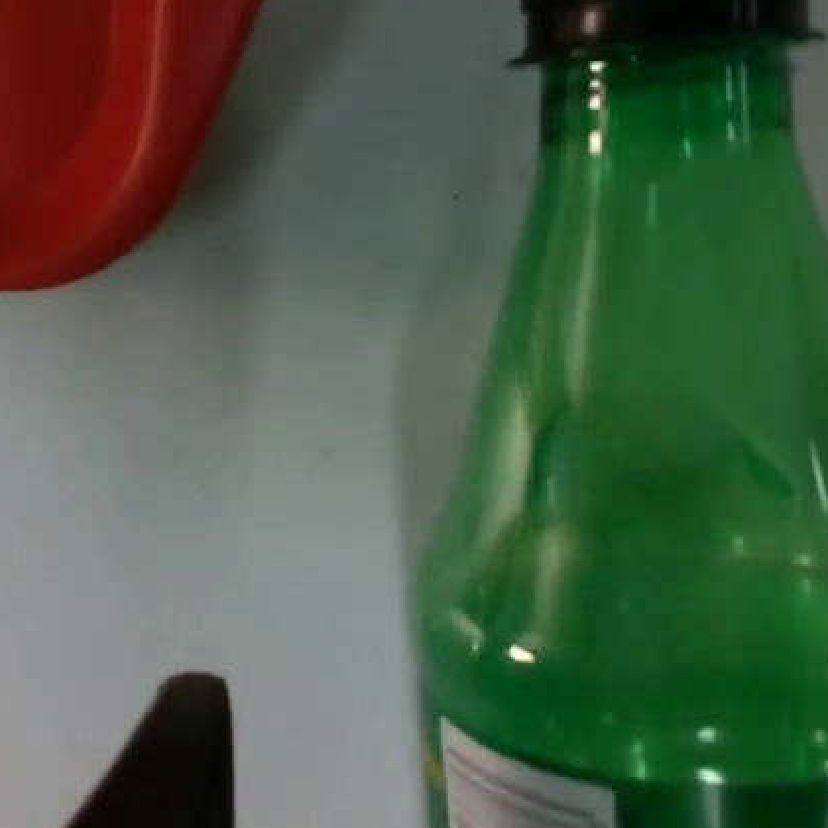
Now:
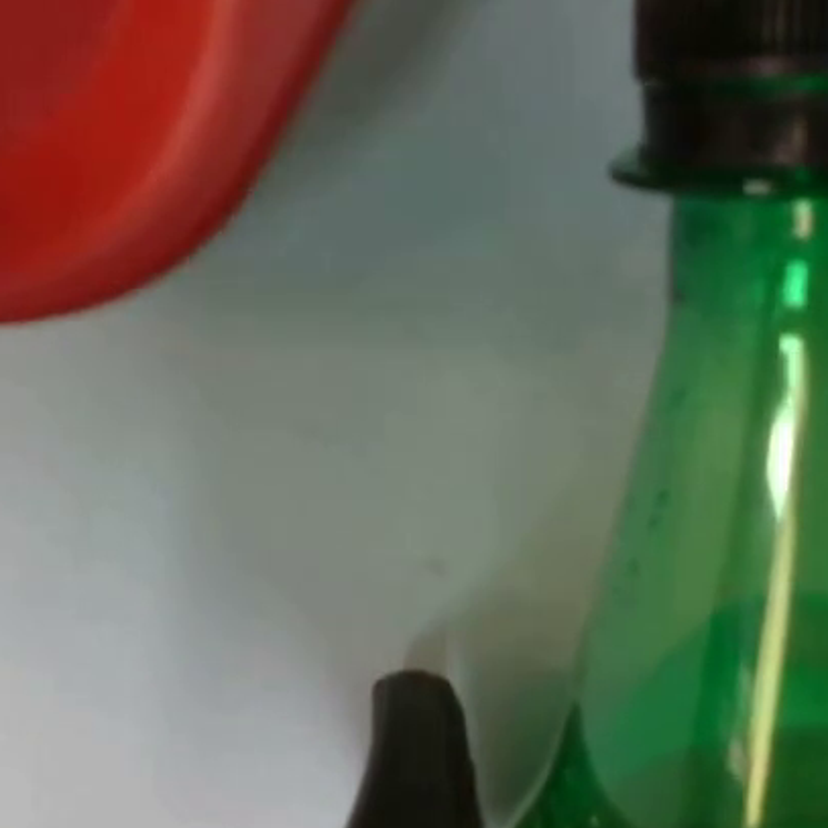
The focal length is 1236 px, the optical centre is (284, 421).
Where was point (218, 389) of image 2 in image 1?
[190, 340]
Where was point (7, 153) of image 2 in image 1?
[51, 194]
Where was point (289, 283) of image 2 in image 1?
[230, 269]
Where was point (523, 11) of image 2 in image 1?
[360, 92]
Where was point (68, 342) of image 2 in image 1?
[93, 315]
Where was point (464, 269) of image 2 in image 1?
[339, 253]
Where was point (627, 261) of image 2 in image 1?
[440, 243]
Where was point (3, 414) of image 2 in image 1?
[53, 364]
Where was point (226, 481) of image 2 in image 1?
[198, 401]
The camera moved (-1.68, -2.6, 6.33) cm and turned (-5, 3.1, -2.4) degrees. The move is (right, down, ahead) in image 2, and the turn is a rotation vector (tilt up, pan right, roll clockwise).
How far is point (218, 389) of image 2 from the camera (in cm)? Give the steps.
Same point in image 1: (190, 340)
Lens distortion: small
With the camera's turn undone = (190, 340) rotated by (5, -3.1, 2.4) degrees = (127, 225)
Shift in y = 225 - 389 = -164 px
Pixels from centre = 225 - 421 = -196 px
Depth = (focal length · move down - pixels from centre · move ahead) / shift = (1236 · (-2.6) - (-196) · 6.33) / (-164) = (-3213.6 - (-1240.68)) / (-164) = -1972.92 / (-164) = 12.0 cm
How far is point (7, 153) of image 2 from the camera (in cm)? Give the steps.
Same point in image 1: (51, 194)
Lens distortion: small
With the camera's turn undone = (51, 194) rotated by (5, -3.1, 2.4) degrees = (-12, 66)
Shift in y = 66 - 153 = -87 px
Pixels from centre = 66 - 421 = -355 px
Depth = (focal length · move down - pixels from centre · move ahead) / shift = (1236 · (-2.6) - (-355) · 6.33) / (-87) = (-3213.6 - (-2247.15)) / (-87) = -966.45 / (-87) = 11.1 cm
